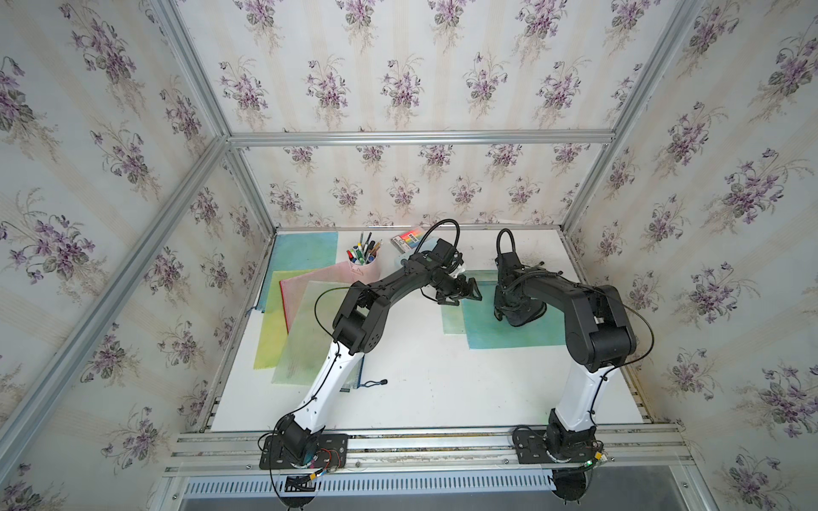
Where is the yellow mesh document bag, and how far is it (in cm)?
(273, 334), 94.1 cm
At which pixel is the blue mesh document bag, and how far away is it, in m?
(290, 252), 1.160 m
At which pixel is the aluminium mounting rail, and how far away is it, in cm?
(643, 450), 76.2 cm
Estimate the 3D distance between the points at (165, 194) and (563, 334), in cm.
93.1
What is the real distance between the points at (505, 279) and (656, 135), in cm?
57.8
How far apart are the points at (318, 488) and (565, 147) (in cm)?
119.2
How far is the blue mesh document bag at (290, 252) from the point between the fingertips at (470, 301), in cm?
68.1
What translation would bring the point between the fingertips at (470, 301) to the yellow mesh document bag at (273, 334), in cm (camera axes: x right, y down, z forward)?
-60.4, 9.5, -3.9
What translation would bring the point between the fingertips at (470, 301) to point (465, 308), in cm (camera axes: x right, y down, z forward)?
-1.1, 2.5, 3.0
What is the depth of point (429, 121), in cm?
97.0
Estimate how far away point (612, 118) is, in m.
0.95
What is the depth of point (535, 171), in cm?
110.4
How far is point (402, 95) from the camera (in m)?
0.91
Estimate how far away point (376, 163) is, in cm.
107.6
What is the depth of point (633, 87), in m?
0.88
